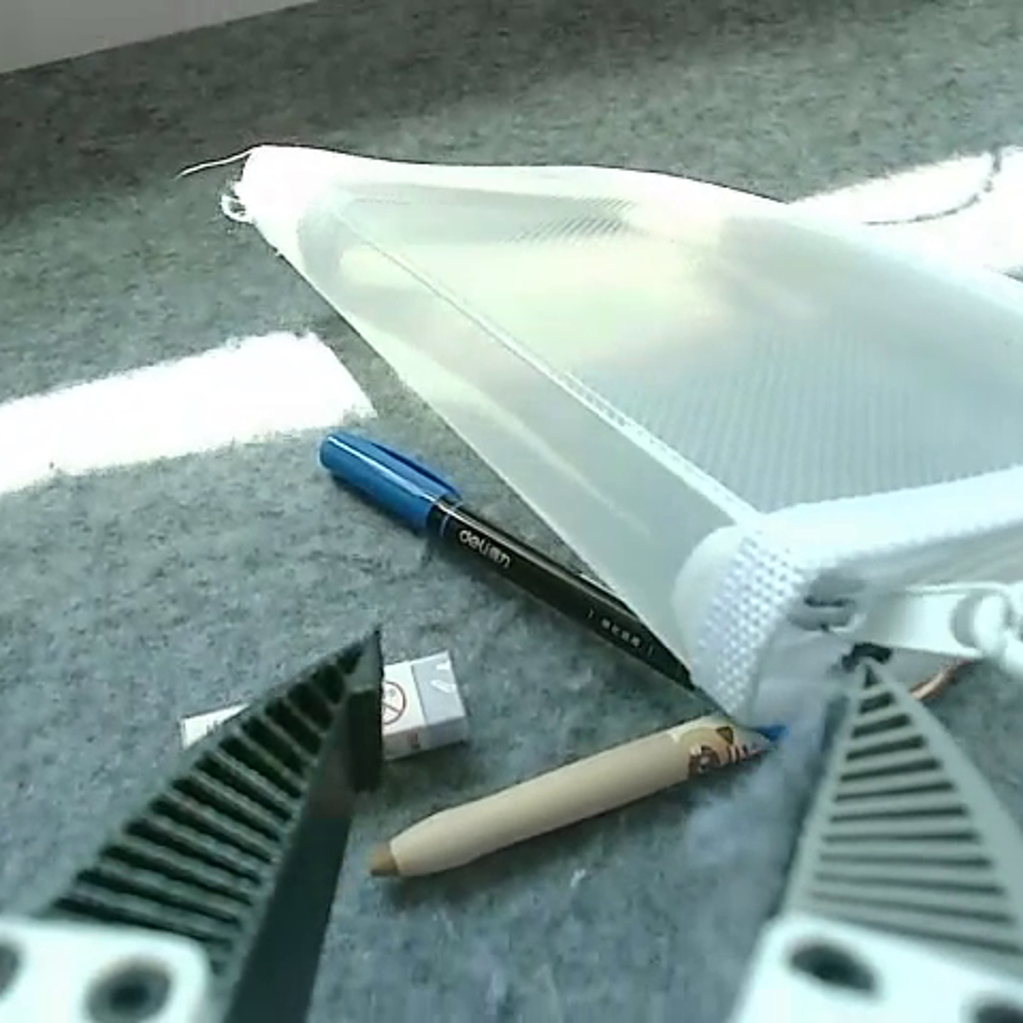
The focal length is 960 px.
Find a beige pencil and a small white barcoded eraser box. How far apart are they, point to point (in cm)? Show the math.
Beige pencil: pixel (589, 787), depth ≈ 19.6 cm
Small white barcoded eraser box: pixel (423, 704), depth ≈ 20.1 cm
Offset across the image ≈ 3.7 cm
Depth offset = 20.1 - 19.6 = 0.5 cm
Straight-line distance = sqrt(offset across the image^2 + depth offset^2) = sqrt(3.7^2 + 0.5^2) = 3.7 cm
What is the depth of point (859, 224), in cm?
29.8
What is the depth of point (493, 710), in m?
0.216
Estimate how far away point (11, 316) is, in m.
0.314
